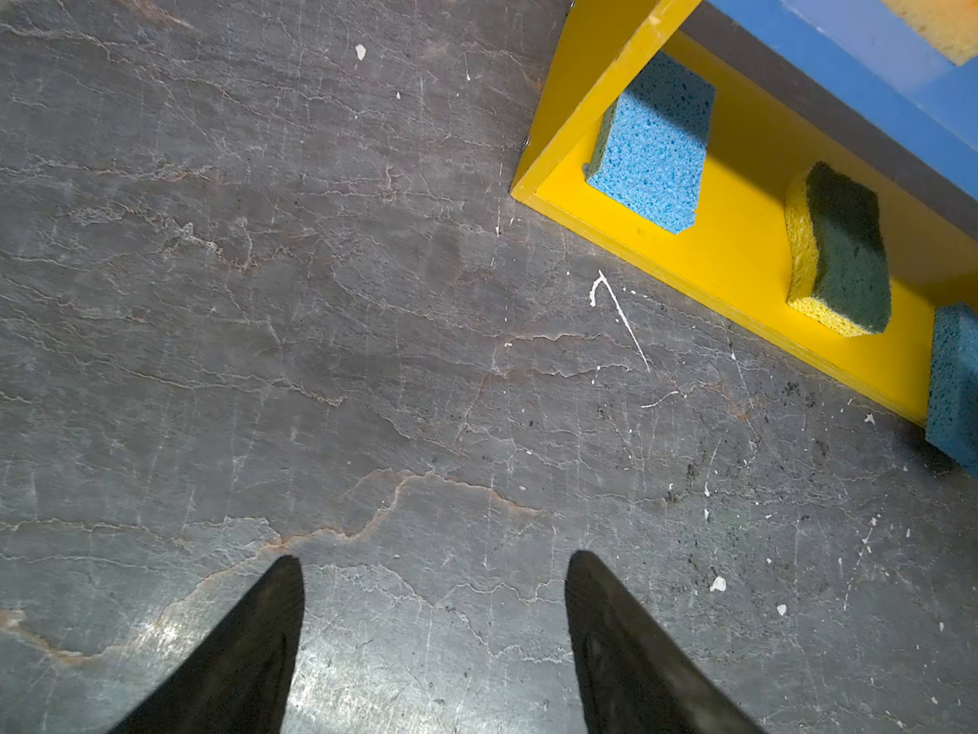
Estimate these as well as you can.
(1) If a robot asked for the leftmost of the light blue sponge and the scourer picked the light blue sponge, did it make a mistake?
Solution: no
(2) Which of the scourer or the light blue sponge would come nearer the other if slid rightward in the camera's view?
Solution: the light blue sponge
